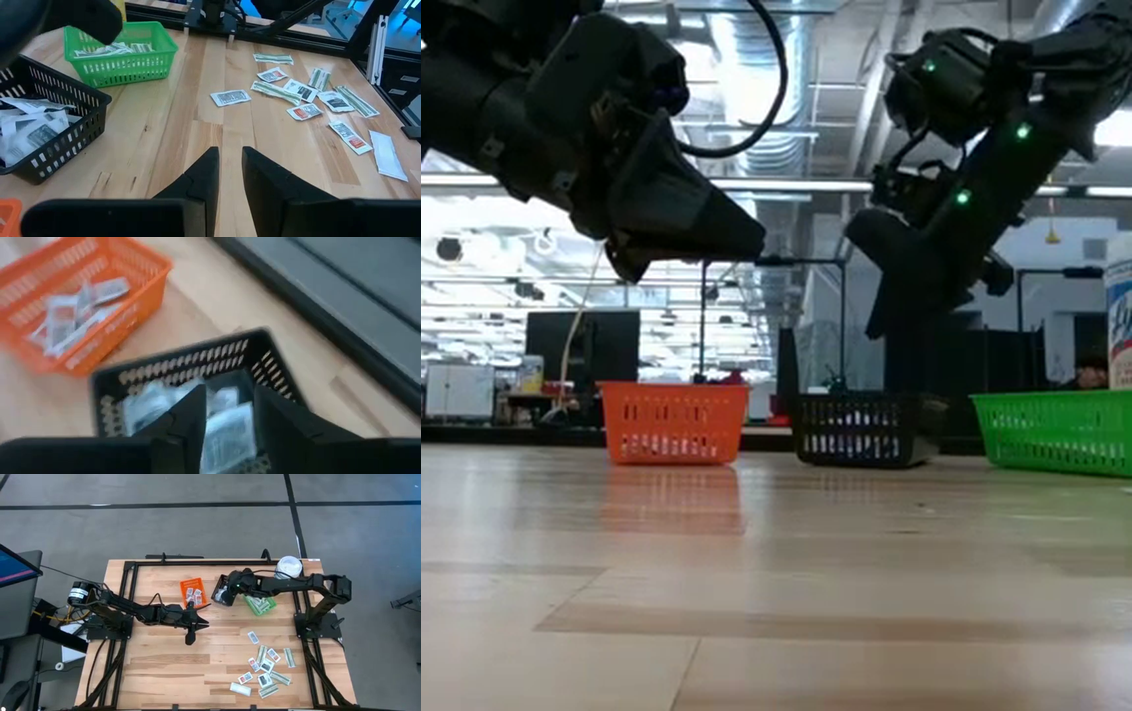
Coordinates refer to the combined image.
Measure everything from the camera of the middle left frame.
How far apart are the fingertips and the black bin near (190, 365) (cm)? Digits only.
9.5

